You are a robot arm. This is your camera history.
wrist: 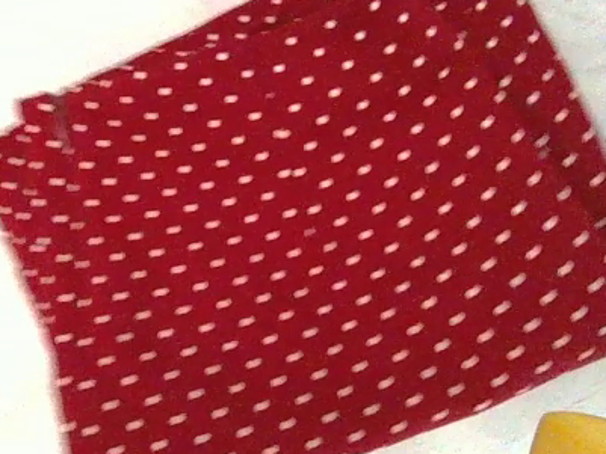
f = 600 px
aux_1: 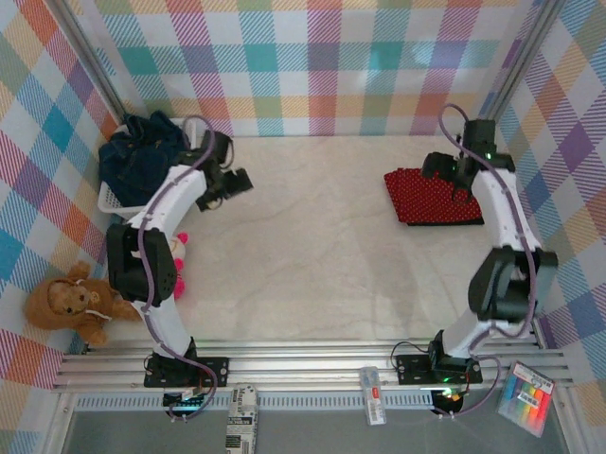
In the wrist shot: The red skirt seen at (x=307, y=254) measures 23.7 cm across.
